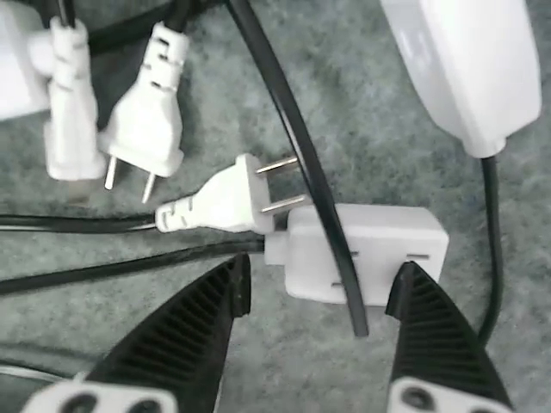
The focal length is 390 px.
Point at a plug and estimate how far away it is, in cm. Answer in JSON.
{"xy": [232, 202], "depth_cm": 12.1}
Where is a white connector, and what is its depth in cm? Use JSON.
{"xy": [142, 133], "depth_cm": 11.6}
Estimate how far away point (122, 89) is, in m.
0.120
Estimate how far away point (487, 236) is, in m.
0.138
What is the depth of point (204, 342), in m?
0.095
